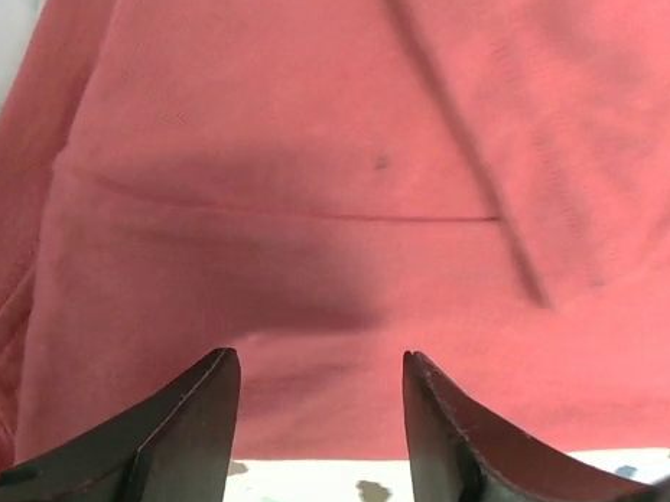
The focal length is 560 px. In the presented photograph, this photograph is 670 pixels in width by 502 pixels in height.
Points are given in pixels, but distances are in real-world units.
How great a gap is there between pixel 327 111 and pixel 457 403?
0.08m

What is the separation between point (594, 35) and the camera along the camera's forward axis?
0.471 feet

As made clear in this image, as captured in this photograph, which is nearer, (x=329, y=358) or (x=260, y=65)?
(x=260, y=65)

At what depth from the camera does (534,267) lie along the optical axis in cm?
17.5

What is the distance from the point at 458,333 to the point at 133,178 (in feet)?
0.36

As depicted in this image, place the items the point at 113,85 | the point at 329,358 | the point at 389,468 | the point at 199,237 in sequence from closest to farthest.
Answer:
the point at 113,85
the point at 199,237
the point at 329,358
the point at 389,468

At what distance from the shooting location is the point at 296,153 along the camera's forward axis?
0.469 ft

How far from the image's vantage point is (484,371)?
19.1 cm

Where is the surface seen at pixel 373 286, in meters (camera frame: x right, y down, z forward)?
(0.011, 0.011, 0.167)

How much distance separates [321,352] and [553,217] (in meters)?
0.08

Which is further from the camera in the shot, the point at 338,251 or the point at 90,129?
the point at 338,251

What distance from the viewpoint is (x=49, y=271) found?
142mm

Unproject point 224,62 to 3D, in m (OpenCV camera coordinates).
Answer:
(-0.025, -0.043, 0.130)

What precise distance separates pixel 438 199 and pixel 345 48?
0.05 m

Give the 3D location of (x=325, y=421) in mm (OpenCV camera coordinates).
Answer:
(-3, 58, 189)

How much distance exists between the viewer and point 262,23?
127 millimetres

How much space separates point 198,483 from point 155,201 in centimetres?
7.0

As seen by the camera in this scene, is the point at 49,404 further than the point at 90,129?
Yes

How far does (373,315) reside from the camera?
0.17 metres

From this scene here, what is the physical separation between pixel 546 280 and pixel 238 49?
116 millimetres

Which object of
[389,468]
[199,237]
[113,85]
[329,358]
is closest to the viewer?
[113,85]

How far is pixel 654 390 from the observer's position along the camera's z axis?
0.697 ft

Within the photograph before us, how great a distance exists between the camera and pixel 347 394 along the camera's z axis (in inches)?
7.28
